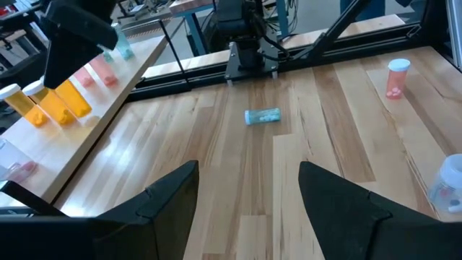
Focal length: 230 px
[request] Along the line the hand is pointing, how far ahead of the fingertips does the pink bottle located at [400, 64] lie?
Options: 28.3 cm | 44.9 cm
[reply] 28.3 cm
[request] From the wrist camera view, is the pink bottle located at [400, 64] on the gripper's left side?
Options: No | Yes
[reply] No
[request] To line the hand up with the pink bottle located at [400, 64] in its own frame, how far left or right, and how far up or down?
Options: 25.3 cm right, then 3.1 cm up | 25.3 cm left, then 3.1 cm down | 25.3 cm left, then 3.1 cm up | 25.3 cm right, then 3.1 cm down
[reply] 25.3 cm right, then 3.1 cm up
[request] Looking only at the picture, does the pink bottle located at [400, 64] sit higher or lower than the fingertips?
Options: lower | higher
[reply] higher
